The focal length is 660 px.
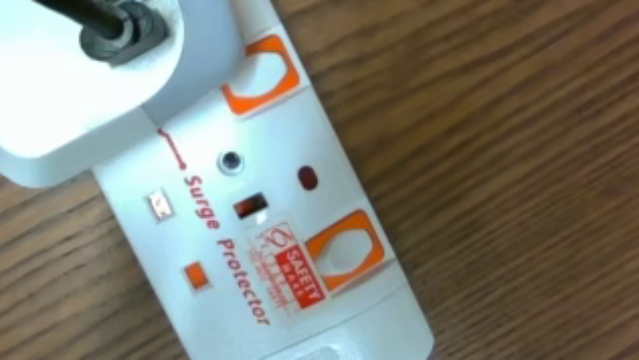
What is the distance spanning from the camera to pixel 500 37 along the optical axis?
20.7 cm

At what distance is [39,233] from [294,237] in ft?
0.27

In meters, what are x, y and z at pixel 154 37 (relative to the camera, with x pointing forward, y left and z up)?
(0.138, 0.036, 0.031)

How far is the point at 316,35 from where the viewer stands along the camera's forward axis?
200 mm

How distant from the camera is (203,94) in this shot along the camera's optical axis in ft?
0.51

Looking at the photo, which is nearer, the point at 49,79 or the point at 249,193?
the point at 49,79

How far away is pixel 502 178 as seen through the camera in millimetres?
213

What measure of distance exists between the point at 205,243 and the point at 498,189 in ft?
0.30

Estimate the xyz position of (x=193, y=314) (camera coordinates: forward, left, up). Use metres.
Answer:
(0.180, 0.035, -0.037)

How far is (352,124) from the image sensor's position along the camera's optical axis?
20.5cm

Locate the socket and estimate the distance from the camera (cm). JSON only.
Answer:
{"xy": [211, 152], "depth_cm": 17.5}

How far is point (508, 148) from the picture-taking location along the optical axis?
0.695 feet

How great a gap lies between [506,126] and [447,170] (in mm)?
21

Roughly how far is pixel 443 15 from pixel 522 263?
0.08 metres

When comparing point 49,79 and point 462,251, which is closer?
point 49,79

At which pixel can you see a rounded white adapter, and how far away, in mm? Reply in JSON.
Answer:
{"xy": [59, 51], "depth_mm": 138}

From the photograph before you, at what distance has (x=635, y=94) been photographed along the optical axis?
8.45 inches

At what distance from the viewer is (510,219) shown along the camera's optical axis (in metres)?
0.21

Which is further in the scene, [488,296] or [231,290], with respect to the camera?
[488,296]
